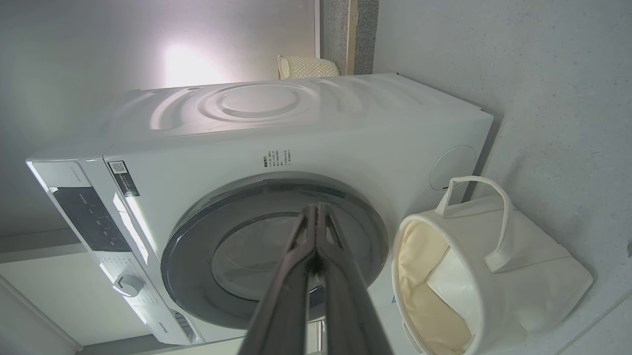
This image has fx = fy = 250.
**Question:** So which is further, the point at x=88, y=166 or the point at x=63, y=53?
**Answer:** the point at x=63, y=53

**Question:** farther from camera: the point at x=448, y=25 than the point at x=564, y=251? (yes/no)
**Answer:** yes

**Question:** Now find how far the point at x=542, y=53 is from the point at x=448, y=25.
**Answer:** 27.3 centimetres

**Question:** Depth estimate for the point at x=373, y=166, please.
**Answer:** 48.9 centimetres

**Question:** I'd like the distance from the camera to the point at x=542, y=53.
**Answer:** 40.8 centimetres

**Question:** Depth estimate for the point at x=170, y=249, please.
**Answer:** 44.6 centimetres

